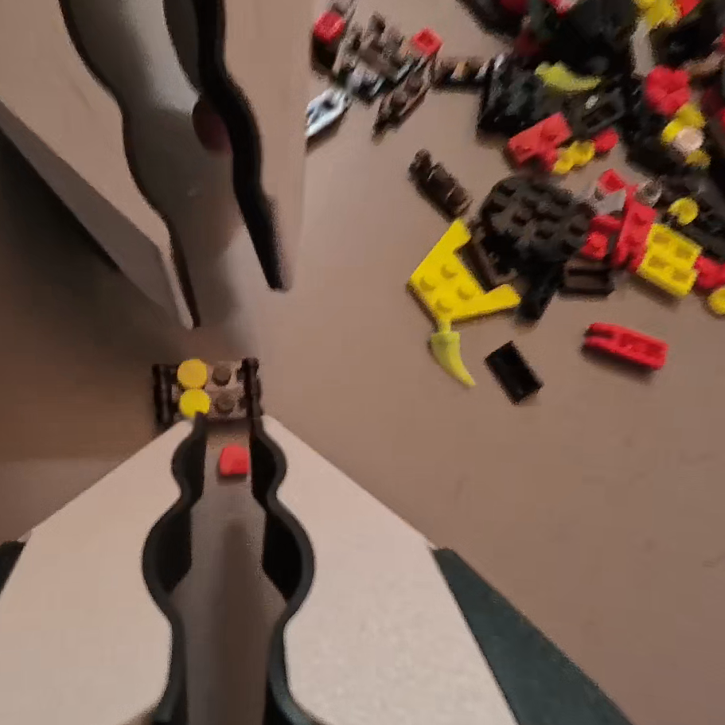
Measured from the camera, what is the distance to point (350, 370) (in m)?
0.19

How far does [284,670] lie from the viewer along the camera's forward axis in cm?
6.9

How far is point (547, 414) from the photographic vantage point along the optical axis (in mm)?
201

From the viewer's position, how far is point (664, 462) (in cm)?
20.6

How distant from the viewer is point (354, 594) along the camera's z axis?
0.08 meters

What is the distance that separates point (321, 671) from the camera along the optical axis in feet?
0.23

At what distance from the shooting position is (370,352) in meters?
0.19
